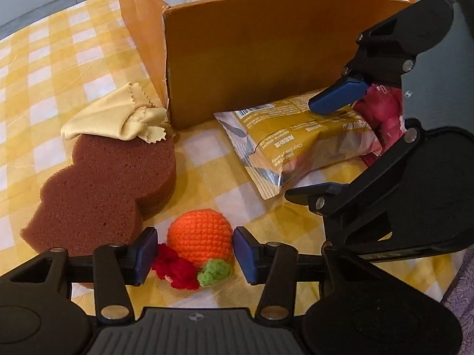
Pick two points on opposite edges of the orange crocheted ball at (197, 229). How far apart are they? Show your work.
True span ~ 3.1 cm
Endpoints: (193, 210), (205, 262)
Span in pixels = sqrt((205 - 193)**2 + (262 - 210)**2) = 53 px
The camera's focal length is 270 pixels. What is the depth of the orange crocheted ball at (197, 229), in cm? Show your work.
Depth = focal length * true span / span in pixels = 270 * 3.1 / 53 = 15.8 cm
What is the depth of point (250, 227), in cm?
18.8
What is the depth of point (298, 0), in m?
0.144
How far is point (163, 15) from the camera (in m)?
0.128
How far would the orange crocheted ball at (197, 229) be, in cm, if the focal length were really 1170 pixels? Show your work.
Depth = focal length * true span / span in pixels = 1170 * 3.1 / 53 = 68.4 cm
